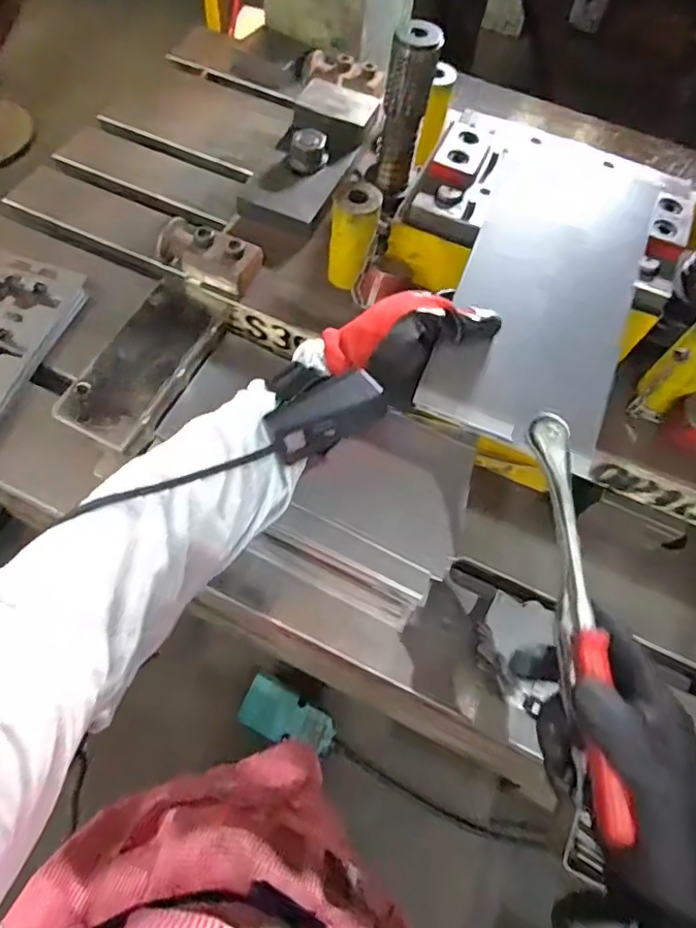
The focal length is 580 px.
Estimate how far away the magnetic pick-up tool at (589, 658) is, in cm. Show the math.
Edges: (547, 413), (613, 849)
Real size parallel to the image plane ≈ 24.7 cm
Apparent size = √((613 - 547)² + (849 - 413)²) = 441 px
Distance = focal length · real size / apparent size = 580 · 24.7 / 441 = 32.5 cm
